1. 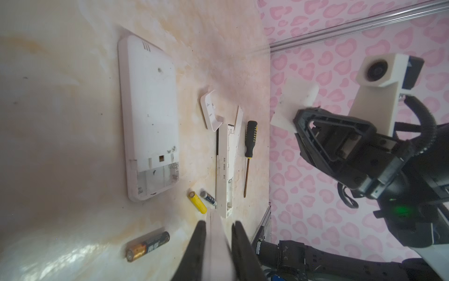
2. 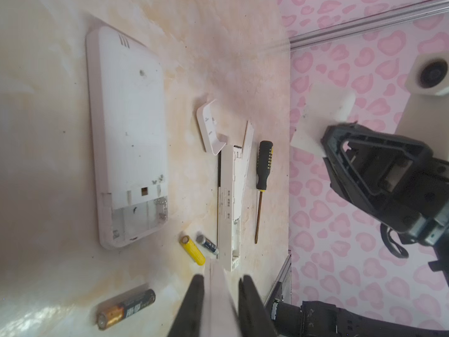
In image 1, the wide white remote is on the left.
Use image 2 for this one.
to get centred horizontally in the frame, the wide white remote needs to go right.
